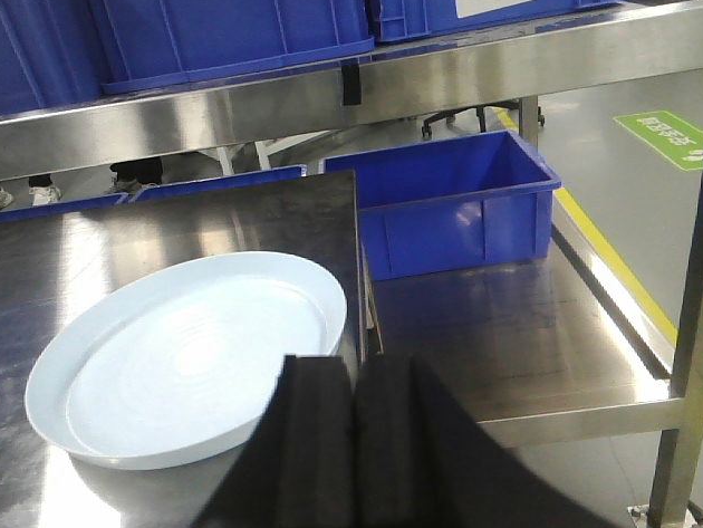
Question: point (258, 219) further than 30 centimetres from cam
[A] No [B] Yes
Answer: [B] Yes

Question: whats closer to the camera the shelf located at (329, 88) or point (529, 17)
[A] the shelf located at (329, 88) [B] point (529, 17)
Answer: [A] the shelf located at (329, 88)

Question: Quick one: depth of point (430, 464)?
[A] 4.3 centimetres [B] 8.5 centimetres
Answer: [B] 8.5 centimetres

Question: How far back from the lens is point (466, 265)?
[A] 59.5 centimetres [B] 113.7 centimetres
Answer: [B] 113.7 centimetres

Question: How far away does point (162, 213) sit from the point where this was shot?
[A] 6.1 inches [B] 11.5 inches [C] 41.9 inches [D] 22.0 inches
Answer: [D] 22.0 inches

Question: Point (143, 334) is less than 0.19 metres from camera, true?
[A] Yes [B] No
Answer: [B] No

